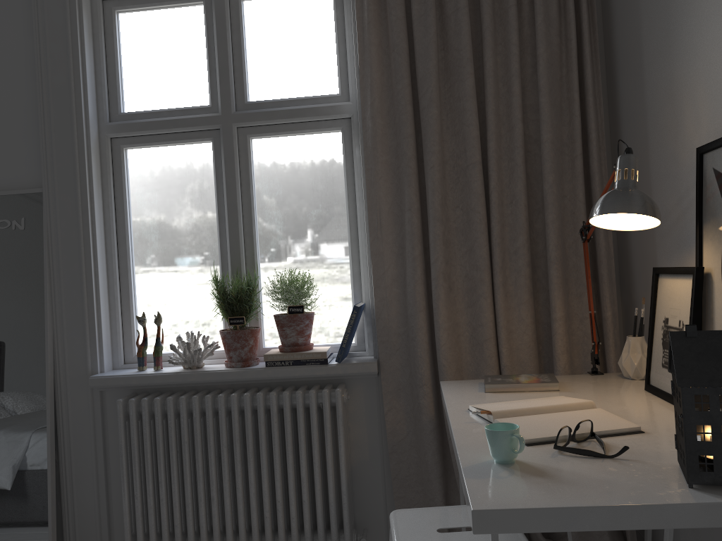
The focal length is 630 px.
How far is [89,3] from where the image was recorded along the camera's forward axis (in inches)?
97.8

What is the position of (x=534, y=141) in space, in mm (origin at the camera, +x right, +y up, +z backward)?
(618, 452, -2224)

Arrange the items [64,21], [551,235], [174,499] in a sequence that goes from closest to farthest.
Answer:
[551,235], [174,499], [64,21]

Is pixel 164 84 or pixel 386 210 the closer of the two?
pixel 386 210

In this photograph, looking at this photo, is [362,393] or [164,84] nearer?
[362,393]

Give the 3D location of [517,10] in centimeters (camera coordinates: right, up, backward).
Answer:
(54, 90, -218)

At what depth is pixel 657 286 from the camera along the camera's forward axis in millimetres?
1680

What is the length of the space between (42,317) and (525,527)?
2.07m

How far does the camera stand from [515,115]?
2175mm

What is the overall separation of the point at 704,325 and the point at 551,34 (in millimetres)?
1191

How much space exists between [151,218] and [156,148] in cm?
28

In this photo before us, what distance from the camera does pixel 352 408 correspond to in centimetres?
234

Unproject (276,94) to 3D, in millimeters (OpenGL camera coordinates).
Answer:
(-338, 691, -2489)

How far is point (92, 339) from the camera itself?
240 centimetres

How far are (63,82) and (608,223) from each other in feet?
6.71

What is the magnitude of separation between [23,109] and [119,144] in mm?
378

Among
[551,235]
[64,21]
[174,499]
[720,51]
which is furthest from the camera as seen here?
[64,21]

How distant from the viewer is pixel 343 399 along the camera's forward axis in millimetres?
2247

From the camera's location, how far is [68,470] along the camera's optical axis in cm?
241

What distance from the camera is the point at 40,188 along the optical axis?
7.94 ft

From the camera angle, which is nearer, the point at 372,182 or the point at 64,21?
the point at 372,182

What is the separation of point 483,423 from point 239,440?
3.61ft

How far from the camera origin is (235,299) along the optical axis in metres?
2.32
